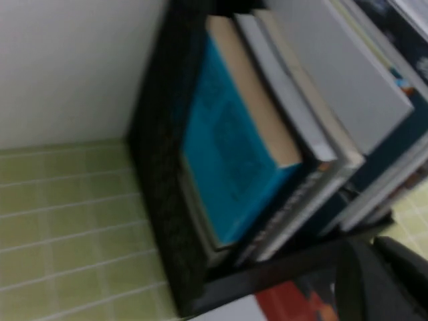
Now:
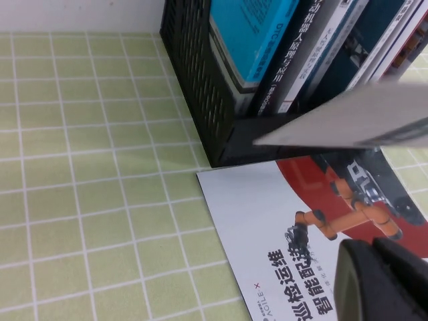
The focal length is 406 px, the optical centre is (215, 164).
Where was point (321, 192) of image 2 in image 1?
out of view
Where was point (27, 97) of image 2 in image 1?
out of view
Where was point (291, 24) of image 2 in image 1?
[278, 196]
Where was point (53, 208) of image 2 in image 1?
out of view
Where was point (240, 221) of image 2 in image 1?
out of view
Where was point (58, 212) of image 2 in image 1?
out of view
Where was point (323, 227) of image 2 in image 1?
out of view
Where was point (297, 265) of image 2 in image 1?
out of view
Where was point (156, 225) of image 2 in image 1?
out of view
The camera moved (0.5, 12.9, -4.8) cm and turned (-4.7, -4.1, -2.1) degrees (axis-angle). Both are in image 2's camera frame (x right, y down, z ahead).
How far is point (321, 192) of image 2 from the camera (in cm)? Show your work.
Same point in image 1: out of view, so can't triangulate
Depth by eye ~ 53.8 cm
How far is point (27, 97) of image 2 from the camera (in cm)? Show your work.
Same point in image 1: out of view, so can't triangulate
Depth by eye ~ 51.7 cm
